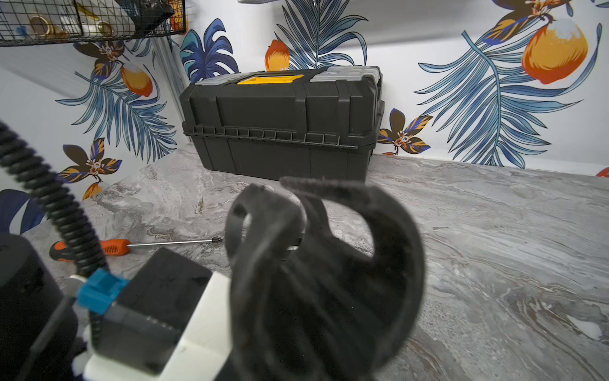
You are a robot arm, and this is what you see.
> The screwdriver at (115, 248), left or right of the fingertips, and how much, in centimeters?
left 28.5
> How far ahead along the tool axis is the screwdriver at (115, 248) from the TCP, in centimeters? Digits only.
19.4
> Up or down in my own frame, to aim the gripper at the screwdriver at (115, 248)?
down
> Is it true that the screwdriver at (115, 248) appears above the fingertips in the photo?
yes
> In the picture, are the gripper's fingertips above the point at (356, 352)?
yes
